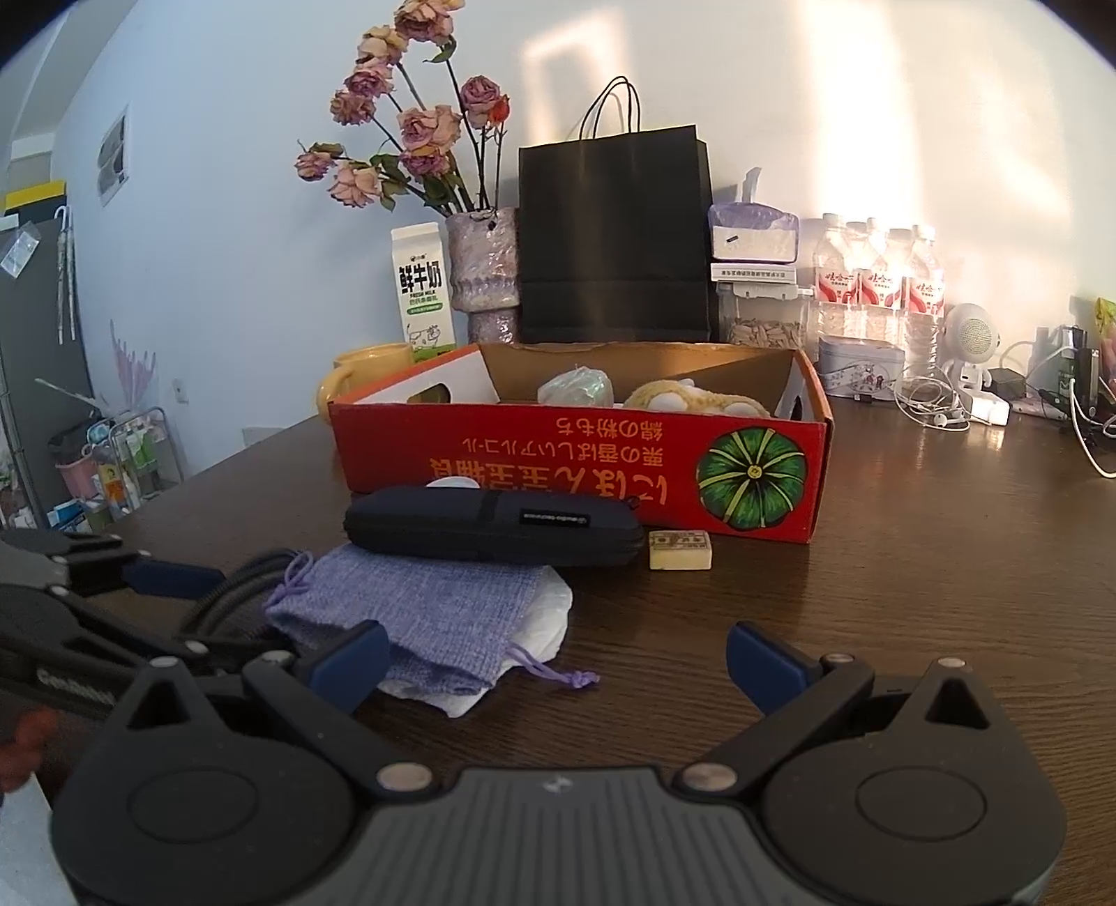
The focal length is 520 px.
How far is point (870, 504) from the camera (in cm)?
30.4
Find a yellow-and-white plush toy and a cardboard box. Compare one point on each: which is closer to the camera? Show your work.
Yellow-and-white plush toy: at (660, 394), depth ≈ 33.7 cm
Cardboard box: at (462, 413), depth ≈ 30.4 cm
Comparison: 30.4 < 33.7
Closer to the camera: cardboard box
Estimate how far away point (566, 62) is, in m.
0.581
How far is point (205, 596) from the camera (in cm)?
22.2
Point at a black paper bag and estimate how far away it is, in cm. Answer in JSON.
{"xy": [614, 215], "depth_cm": 58.4}
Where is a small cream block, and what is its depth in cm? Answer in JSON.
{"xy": [672, 548], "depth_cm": 25.6}
